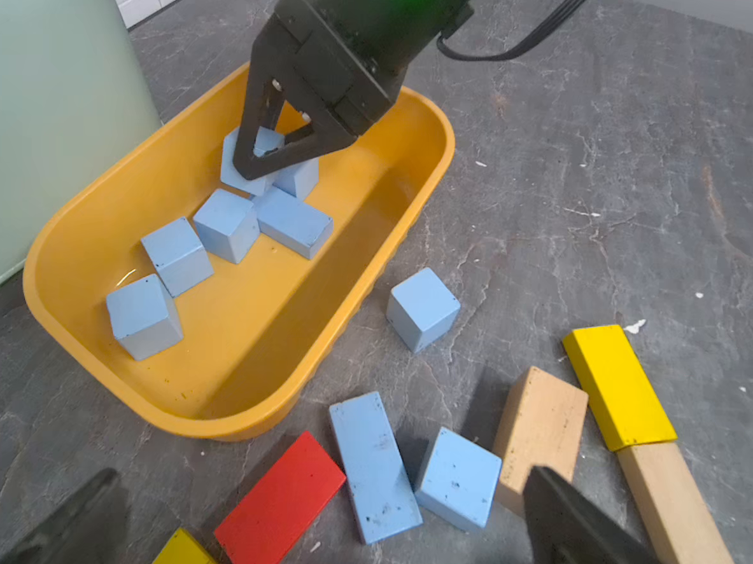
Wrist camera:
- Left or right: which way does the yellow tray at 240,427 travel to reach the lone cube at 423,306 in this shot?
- right
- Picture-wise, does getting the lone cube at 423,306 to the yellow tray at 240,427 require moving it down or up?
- down
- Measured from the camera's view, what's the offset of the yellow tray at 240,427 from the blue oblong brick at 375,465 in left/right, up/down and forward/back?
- left 0.059 metres, up 0.034 metres, back 0.039 metres
